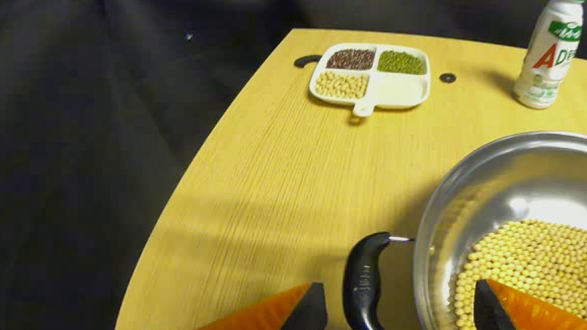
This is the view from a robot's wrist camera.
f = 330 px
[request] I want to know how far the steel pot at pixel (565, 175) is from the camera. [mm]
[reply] 211 mm
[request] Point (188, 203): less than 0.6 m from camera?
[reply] yep
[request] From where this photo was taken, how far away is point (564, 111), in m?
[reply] 0.327 m
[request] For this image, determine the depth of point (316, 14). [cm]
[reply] 56.2 cm
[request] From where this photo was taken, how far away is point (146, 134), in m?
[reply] 0.653 m
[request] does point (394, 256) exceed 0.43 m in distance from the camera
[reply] nope
